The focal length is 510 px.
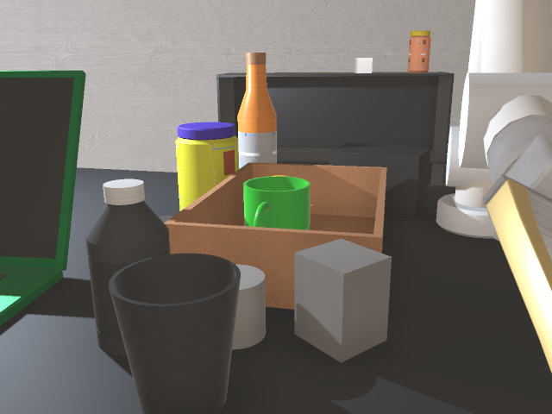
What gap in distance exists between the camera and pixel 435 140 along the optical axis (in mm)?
1681

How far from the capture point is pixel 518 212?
253 millimetres

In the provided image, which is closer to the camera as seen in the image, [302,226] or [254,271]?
[254,271]

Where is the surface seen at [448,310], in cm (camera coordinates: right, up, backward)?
(15.7, -9.4, -46.7)

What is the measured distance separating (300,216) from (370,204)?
203 mm

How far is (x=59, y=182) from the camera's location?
552 mm

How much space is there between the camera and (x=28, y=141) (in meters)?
0.56

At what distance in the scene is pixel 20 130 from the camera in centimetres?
56.6

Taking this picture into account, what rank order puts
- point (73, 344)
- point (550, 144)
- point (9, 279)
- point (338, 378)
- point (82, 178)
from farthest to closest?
1. point (82, 178)
2. point (9, 279)
3. point (73, 344)
4. point (338, 378)
5. point (550, 144)

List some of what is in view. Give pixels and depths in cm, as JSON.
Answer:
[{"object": "block", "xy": [341, 297], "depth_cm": 37.3}, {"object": "bottle", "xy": [257, 116], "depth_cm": 76.3}, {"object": "jar", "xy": [204, 158], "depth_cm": 67.4}, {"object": "cup", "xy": [179, 334], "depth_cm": 29.2}]

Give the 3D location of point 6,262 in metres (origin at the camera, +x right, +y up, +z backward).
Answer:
(-0.288, -0.059, -0.547)

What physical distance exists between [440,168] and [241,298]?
52.15 inches

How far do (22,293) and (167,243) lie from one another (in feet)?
0.59

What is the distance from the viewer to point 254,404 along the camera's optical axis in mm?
342

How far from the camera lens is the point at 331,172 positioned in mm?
726

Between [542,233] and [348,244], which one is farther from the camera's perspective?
[348,244]

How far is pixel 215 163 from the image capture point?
0.68m

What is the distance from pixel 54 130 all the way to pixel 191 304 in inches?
14.32
